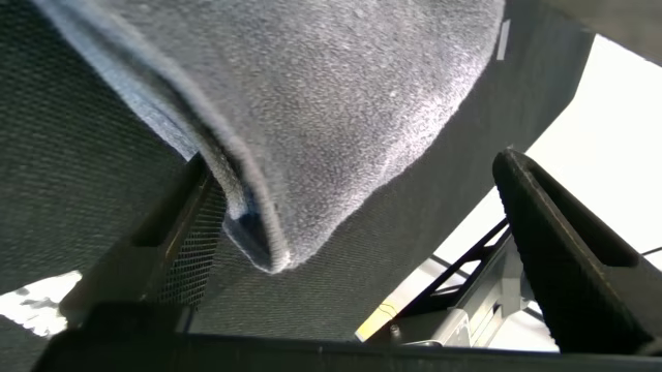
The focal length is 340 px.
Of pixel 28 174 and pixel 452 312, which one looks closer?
pixel 28 174

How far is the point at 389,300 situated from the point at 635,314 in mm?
320

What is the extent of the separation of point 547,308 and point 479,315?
14.57 inches

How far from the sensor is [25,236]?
0.091 m

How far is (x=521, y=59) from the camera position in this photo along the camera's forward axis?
0.283 m

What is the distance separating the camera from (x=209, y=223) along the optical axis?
0.099 meters

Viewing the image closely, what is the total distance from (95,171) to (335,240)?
0.128m

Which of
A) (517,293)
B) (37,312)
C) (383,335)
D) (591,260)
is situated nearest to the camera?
(591,260)

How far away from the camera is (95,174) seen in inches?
3.82

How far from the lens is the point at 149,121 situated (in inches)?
3.87

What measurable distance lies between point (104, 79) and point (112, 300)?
0.194 ft

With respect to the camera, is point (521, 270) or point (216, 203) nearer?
point (216, 203)

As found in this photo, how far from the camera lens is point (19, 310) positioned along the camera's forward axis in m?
0.097

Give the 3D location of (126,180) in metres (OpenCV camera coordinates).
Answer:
(-0.062, -0.001, 0.103)

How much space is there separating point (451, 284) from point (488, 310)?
7.5cm

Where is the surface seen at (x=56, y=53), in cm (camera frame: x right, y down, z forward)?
(-6.6, -3.2, 8.2)

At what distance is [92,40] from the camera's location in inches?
3.17

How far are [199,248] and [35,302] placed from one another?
0.181ft

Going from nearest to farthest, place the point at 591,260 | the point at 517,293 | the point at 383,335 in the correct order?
1. the point at 591,260
2. the point at 383,335
3. the point at 517,293

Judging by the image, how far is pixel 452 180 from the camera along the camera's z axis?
277 mm

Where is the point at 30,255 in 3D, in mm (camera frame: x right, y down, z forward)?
(-83, 20, 94)

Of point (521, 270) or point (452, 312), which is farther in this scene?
point (521, 270)

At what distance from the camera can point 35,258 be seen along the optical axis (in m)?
0.095
